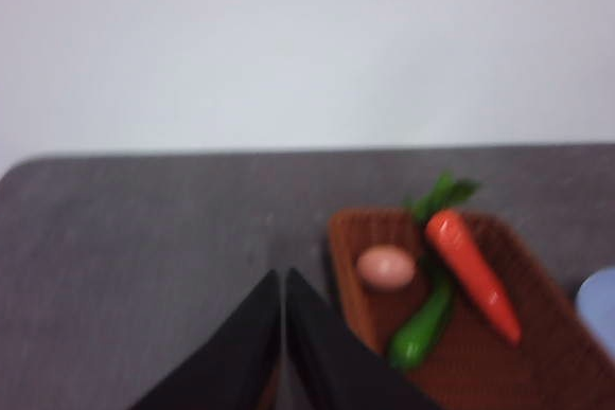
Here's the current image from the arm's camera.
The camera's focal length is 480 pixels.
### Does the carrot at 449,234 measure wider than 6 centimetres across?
No

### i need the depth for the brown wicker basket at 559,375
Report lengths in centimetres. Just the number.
39.2

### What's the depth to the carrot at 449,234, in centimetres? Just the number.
49.4

